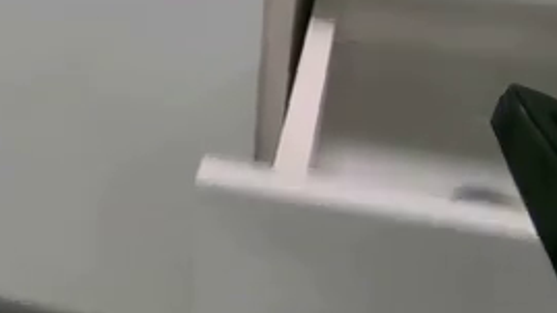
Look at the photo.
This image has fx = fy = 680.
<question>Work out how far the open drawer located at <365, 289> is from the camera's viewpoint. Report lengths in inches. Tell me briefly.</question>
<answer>Maybe 12.7 inches.</answer>
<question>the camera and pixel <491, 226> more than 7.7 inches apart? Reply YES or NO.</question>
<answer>YES</answer>
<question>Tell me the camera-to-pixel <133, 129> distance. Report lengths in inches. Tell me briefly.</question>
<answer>Pixel <133, 129> sits about 21.4 inches away.</answer>
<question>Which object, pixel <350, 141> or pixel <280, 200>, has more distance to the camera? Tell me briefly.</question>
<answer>Farther: pixel <350, 141></answer>
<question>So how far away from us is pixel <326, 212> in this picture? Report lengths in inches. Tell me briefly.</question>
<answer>11.7 inches, roughly.</answer>
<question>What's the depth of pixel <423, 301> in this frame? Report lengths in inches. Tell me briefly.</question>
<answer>I'd estimate 12.6 inches.</answer>
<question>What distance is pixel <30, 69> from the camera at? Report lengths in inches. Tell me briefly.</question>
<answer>Somewhere near 20.5 inches.</answer>
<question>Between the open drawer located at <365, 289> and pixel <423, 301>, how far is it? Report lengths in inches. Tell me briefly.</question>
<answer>I'd say 1.1 inches.</answer>
